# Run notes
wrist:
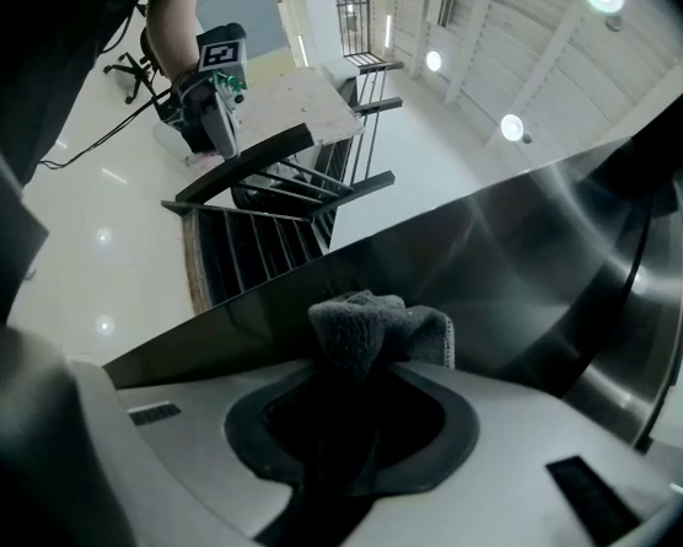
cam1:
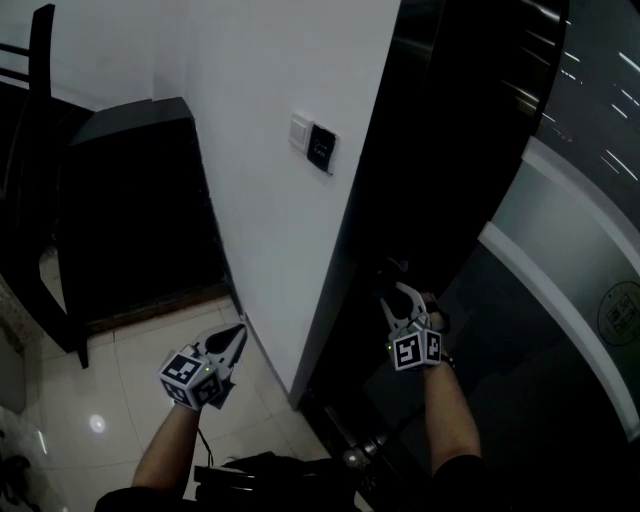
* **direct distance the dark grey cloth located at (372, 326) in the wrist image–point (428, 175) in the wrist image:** 4.07 metres
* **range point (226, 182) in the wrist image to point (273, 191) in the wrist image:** 0.50 metres
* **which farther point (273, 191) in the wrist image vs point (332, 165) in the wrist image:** point (332, 165) in the wrist image
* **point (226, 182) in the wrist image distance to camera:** 1.28 metres
